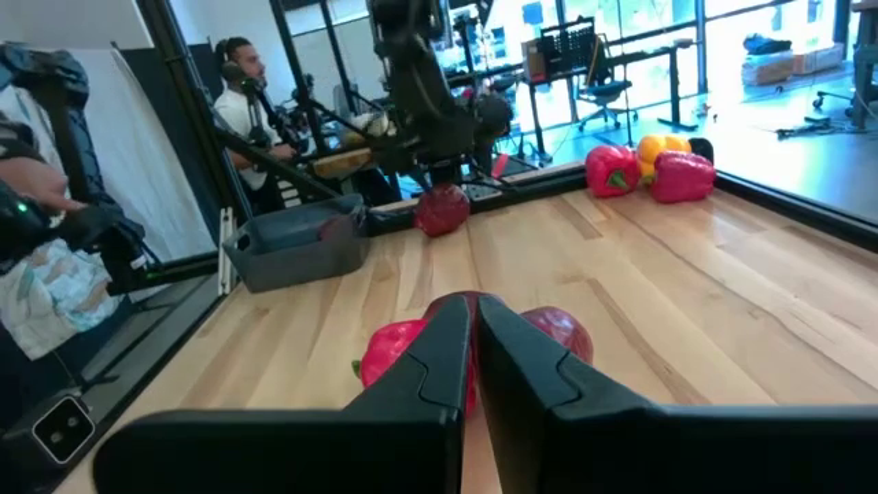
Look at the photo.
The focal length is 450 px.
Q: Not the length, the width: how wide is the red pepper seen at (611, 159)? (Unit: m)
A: About 0.077 meters.
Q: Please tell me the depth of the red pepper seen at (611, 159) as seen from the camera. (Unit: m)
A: About 0.669 meters.
